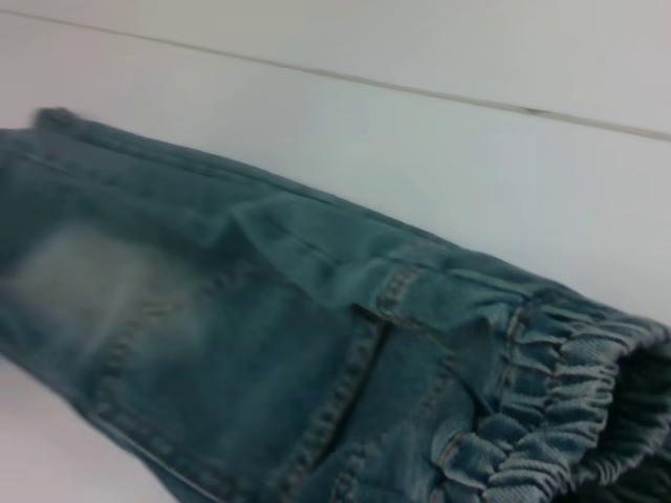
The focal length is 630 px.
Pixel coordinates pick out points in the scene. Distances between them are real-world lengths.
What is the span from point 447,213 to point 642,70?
0.135m

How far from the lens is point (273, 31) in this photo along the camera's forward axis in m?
0.475

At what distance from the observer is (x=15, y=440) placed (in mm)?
337

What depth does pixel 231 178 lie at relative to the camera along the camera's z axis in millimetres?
377

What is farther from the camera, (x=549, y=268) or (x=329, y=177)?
(x=329, y=177)

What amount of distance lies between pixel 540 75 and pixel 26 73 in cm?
43.9

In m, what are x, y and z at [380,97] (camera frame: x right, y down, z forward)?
(0.024, -0.098, 0.403)

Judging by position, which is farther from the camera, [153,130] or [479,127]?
[153,130]

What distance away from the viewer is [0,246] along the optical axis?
1.287ft

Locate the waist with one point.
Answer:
[565,418]

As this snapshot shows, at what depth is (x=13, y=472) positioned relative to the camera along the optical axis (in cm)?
32.6

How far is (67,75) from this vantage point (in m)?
0.535

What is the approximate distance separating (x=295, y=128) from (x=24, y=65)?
0.311 m

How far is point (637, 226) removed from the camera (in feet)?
0.989

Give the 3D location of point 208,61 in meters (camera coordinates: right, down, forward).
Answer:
(-0.101, -0.145, 0.482)

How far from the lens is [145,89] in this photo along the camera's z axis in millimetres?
488

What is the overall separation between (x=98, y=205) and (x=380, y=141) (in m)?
0.176

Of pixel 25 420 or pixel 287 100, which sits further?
pixel 287 100
